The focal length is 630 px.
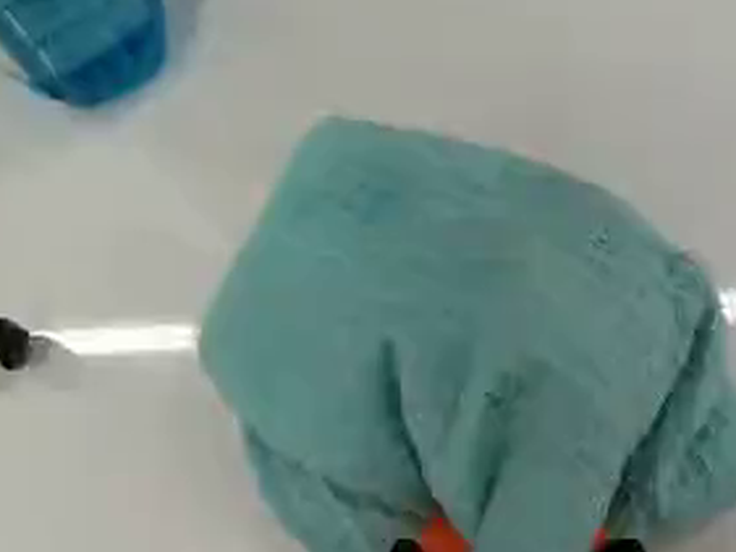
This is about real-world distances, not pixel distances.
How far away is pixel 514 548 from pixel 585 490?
1.9cm

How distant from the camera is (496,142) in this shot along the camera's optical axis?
25.4cm

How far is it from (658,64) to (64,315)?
246 millimetres

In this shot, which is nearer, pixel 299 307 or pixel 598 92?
pixel 299 307

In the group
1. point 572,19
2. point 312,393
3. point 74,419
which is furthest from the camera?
point 572,19

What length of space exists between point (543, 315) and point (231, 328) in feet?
0.294

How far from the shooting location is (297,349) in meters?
0.170

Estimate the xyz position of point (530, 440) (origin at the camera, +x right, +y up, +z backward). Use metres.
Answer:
(0.032, -0.032, -0.119)

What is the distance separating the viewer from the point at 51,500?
0.742 feet

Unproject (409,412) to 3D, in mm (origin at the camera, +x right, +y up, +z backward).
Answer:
(9, -31, -142)

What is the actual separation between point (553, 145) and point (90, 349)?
186 millimetres

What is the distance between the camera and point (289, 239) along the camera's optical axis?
186 mm

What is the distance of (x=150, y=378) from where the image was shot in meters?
0.239

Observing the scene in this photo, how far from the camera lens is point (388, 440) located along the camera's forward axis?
0.150 metres

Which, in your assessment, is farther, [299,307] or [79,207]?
[79,207]

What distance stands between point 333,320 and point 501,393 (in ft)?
0.178

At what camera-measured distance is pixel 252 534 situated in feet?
0.675

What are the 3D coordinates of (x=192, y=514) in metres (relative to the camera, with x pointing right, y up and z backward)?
(-0.058, -0.079, -0.214)

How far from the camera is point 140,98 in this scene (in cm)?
29.5

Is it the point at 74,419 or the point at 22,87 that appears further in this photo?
the point at 22,87

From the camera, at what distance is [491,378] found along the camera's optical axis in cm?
13.0

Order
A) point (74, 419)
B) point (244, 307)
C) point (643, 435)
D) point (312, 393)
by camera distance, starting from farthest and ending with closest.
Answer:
point (74, 419) → point (244, 307) → point (312, 393) → point (643, 435)

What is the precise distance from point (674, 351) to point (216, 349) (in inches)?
4.83
